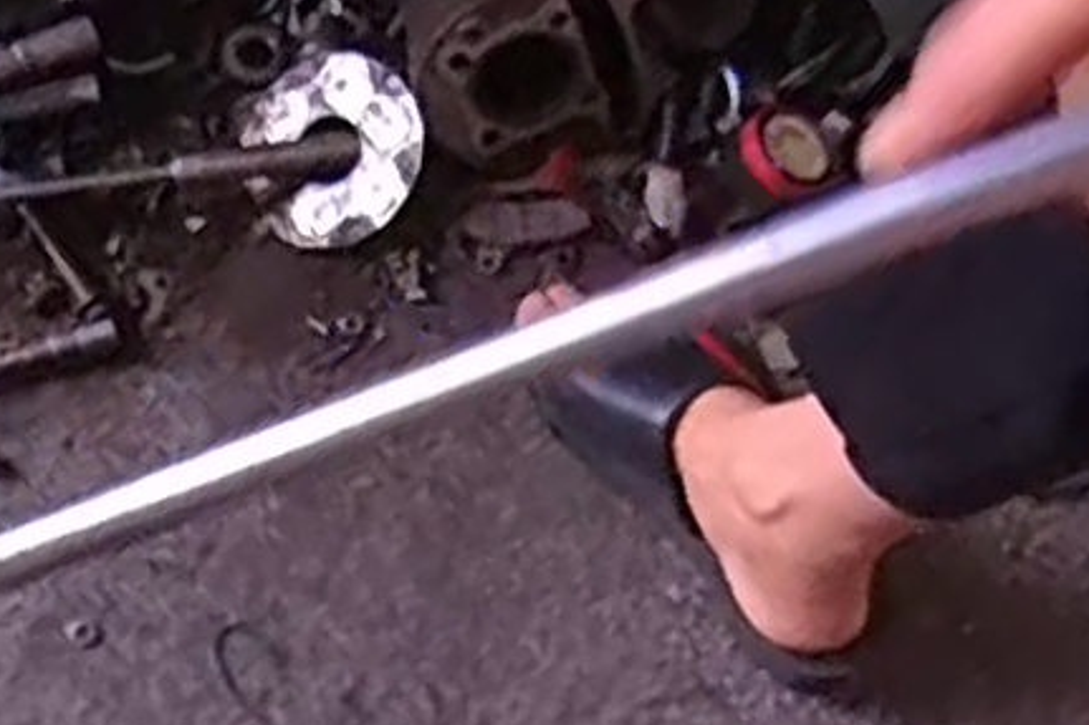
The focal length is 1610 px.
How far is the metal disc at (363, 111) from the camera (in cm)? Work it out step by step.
Opposite edges: (328, 51), (328, 251)
Actual span ≈ 10.7 cm
Span in pixels = 251 - 51 = 200 px
Distance = focal length · actual span / span in pixels = 1610 · 10.7 / 200 = 86.1 cm
